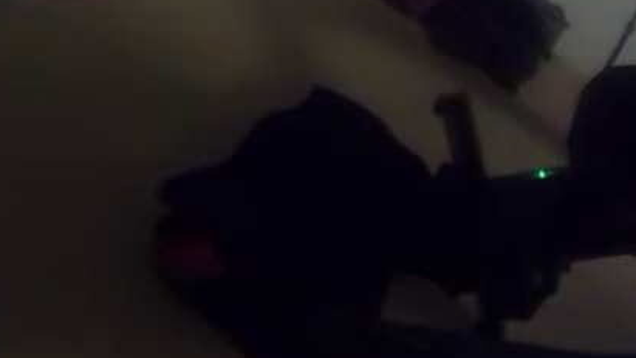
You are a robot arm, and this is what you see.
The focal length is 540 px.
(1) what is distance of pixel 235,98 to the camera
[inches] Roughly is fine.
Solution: 18 inches
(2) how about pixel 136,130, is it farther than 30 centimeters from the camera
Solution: yes
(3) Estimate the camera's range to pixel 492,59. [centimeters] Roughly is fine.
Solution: 65 centimeters
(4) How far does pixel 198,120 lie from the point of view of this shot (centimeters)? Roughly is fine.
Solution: 42 centimeters
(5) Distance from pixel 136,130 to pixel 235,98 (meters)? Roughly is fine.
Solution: 0.10 meters
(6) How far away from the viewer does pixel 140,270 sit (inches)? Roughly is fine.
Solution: 12 inches
